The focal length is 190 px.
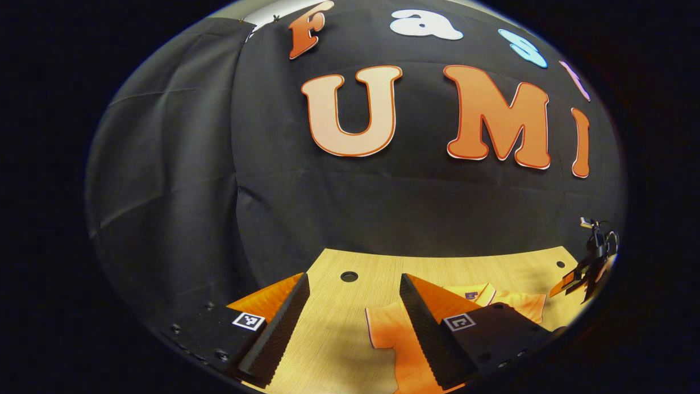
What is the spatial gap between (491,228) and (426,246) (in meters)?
0.240

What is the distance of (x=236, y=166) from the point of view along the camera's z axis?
0.567 meters

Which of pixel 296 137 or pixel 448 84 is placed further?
pixel 296 137

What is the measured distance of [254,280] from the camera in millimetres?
635

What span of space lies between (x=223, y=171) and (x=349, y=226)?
510mm

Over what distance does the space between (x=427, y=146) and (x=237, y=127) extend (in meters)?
0.647

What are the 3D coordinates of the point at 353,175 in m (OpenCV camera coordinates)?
(0.010, -0.077, 0.563)

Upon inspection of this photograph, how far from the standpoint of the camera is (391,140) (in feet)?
1.560

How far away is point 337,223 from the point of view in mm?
647

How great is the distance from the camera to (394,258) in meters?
0.603

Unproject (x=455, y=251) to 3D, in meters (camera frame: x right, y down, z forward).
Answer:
(0.373, 0.219, 0.541)

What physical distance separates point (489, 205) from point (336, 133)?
0.536m

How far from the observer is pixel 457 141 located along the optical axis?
0.402 metres

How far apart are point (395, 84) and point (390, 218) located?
46.0 cm

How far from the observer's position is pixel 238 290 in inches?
21.64

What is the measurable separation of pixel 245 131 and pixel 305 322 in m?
0.706

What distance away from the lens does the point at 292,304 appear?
0.324 feet

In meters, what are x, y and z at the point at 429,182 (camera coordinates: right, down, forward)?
(0.226, -0.047, 0.483)

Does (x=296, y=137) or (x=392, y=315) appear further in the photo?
(x=296, y=137)

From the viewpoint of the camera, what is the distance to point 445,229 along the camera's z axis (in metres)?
0.526

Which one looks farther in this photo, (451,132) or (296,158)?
(296,158)
